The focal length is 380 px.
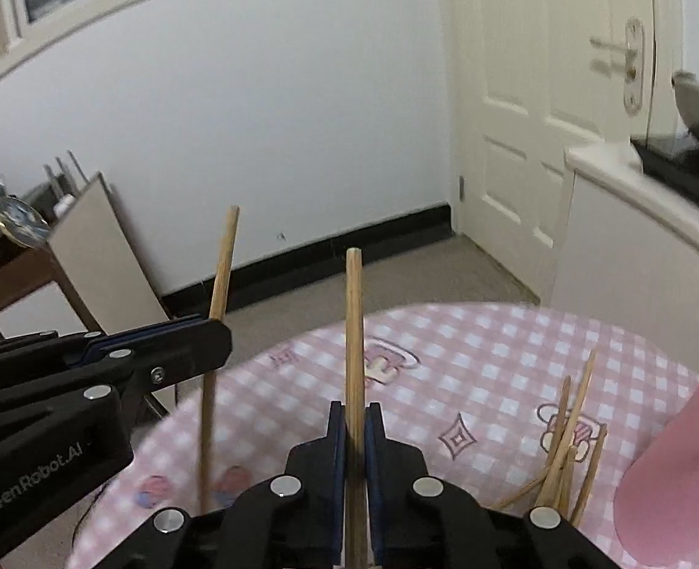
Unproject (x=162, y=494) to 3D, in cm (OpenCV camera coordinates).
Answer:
(-13.4, 14.5, 21.2)

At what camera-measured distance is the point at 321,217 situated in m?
1.579

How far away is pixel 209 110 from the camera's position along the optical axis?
118.4cm

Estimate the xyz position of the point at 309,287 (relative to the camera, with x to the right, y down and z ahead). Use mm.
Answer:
(-165, 12, 1546)

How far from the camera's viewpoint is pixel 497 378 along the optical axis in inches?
10.13

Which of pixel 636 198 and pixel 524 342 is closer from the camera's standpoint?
pixel 524 342

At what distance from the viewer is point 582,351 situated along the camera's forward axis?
10.29 inches

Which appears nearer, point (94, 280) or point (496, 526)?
point (496, 526)

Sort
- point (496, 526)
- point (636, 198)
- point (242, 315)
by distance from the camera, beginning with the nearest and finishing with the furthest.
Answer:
point (496, 526) → point (636, 198) → point (242, 315)

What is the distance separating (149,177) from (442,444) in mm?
1385

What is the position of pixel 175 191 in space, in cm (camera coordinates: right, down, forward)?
(-65.6, -36.4, 129.8)

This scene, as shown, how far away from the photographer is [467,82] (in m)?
1.264

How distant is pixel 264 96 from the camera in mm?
1225

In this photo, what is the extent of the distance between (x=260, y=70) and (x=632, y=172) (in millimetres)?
1204

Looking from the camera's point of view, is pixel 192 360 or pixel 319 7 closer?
pixel 192 360

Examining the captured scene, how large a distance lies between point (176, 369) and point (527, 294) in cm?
143.3

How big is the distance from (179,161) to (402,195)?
3.118 ft

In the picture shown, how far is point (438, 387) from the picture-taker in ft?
0.855

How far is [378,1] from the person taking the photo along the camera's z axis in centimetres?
112.4

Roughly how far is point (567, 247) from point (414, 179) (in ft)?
3.924

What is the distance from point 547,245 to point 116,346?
133.5 centimetres

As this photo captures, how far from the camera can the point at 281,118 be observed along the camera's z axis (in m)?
1.291

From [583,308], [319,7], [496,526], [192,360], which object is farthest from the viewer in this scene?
[319,7]
